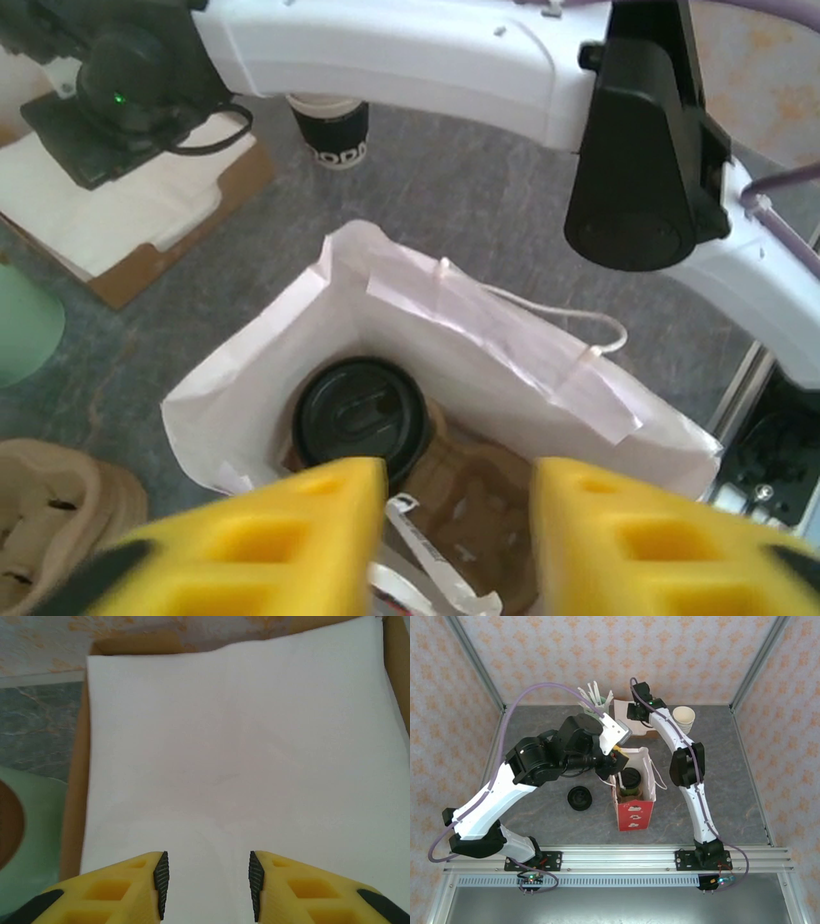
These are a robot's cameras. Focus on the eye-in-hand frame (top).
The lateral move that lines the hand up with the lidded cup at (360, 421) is 6.2 centimetres to the left.
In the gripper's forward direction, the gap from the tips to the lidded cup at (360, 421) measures 21.2 centimetres.
